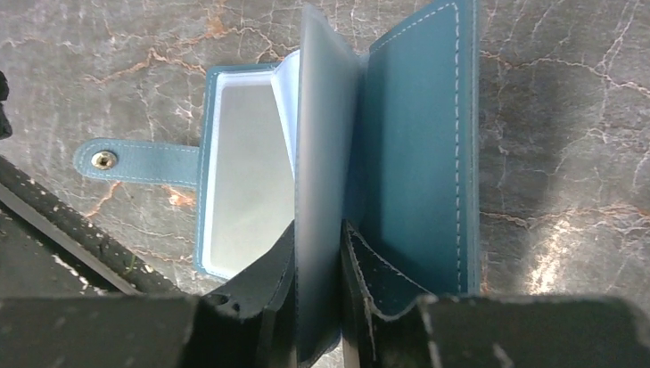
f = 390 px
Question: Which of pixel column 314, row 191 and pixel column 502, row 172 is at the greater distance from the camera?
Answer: Pixel column 502, row 172.

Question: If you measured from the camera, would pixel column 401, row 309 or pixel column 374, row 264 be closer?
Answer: Pixel column 401, row 309.

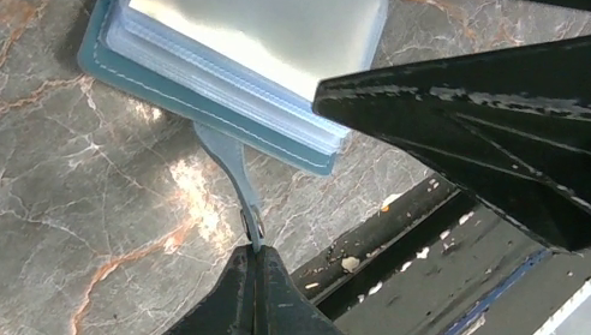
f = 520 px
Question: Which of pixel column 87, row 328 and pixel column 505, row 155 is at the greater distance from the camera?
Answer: Pixel column 87, row 328.

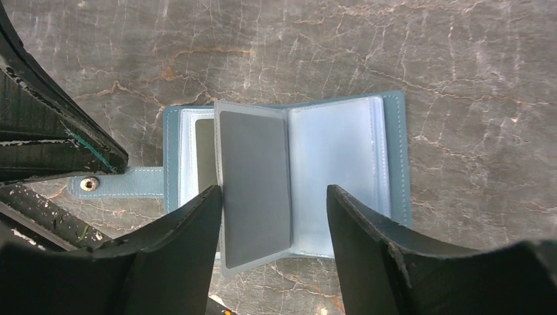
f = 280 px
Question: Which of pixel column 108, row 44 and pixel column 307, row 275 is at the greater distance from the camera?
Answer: Pixel column 108, row 44.

